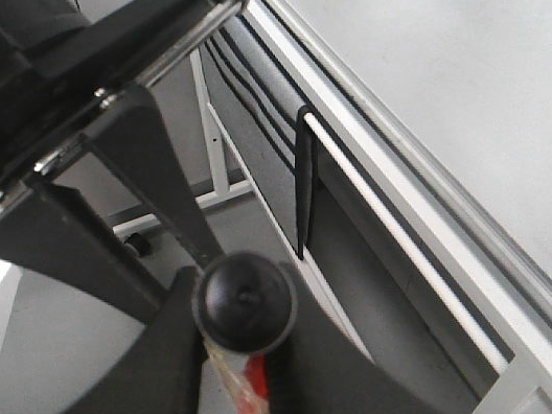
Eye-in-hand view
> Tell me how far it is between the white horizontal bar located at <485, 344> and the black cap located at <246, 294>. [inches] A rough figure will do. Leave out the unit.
13
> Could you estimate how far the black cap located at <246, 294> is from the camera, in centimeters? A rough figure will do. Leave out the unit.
8
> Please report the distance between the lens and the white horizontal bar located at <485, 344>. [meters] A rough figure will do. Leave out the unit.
0.35
